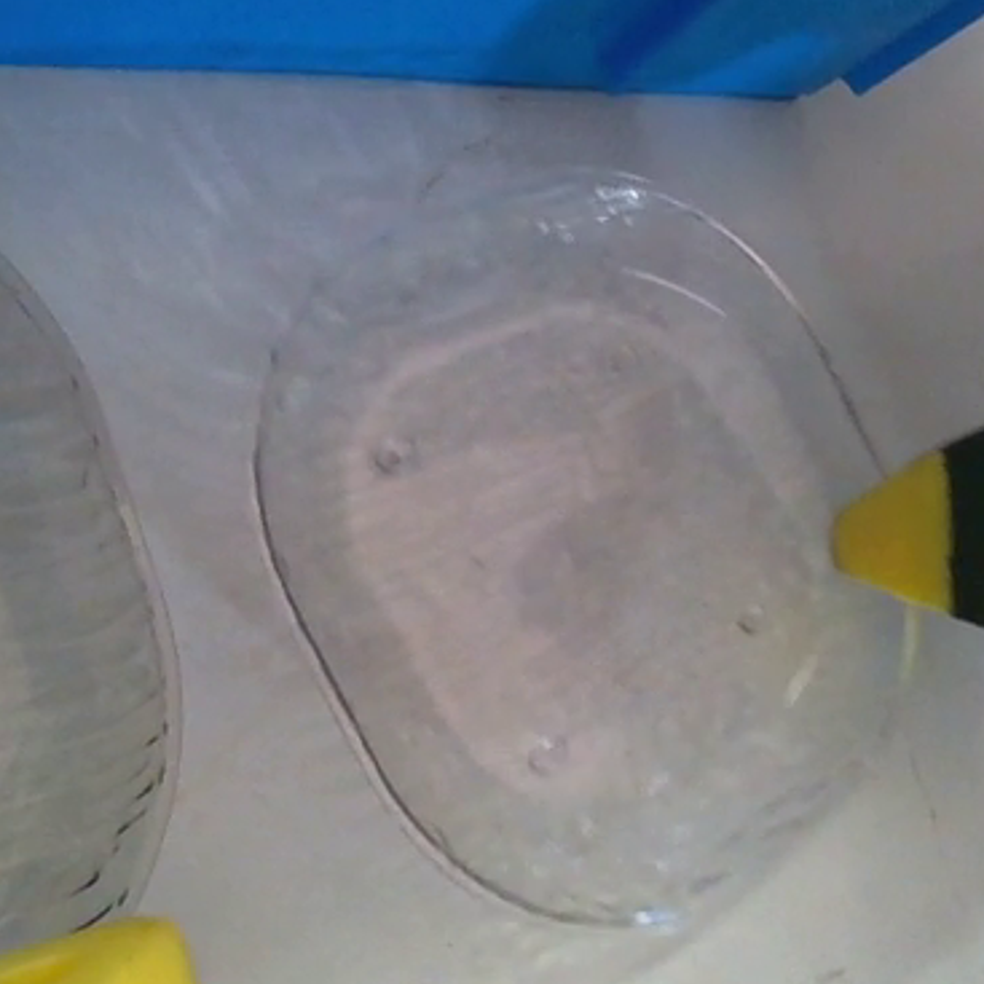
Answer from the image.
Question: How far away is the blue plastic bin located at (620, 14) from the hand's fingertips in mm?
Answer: ~201 mm.

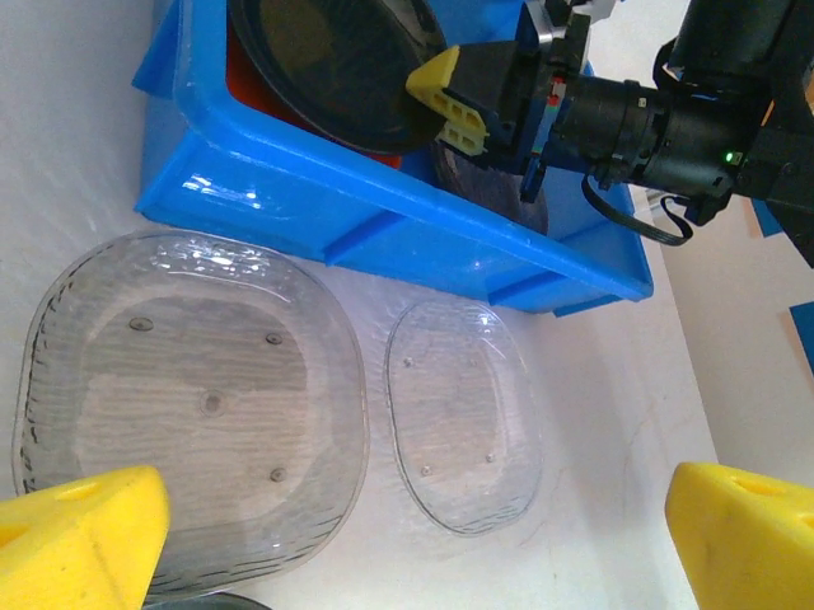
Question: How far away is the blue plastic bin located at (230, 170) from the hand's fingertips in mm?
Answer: ~143 mm.

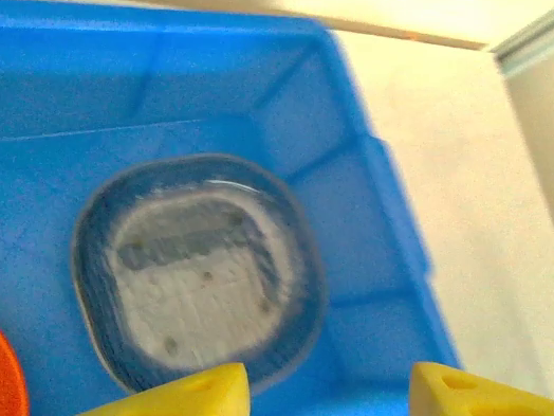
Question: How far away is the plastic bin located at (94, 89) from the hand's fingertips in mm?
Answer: ~192 mm.

